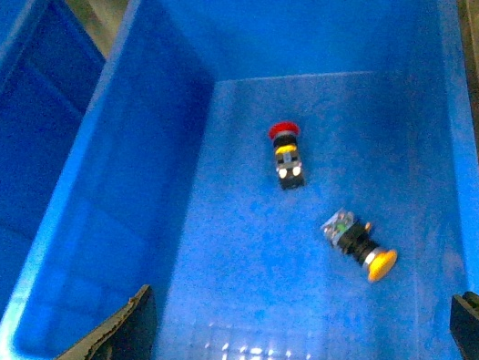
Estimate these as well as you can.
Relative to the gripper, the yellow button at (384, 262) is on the right.
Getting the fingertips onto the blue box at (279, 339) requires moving zero centimetres left, twenty-two centimetres down and eighteen centimetres forward.
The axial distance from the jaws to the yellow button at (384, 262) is twenty-two centimetres.
